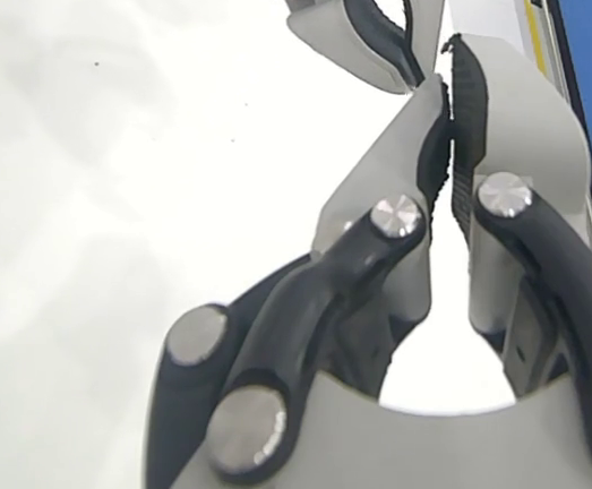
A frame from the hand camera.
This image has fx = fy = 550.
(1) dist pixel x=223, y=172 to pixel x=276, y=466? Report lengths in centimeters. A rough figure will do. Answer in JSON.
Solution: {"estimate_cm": 30}
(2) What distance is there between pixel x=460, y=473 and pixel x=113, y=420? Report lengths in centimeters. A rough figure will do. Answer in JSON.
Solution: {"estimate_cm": 28}
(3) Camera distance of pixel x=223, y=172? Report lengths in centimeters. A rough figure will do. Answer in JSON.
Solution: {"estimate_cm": 36}
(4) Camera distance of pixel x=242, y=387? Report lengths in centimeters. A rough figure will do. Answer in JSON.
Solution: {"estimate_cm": 8}
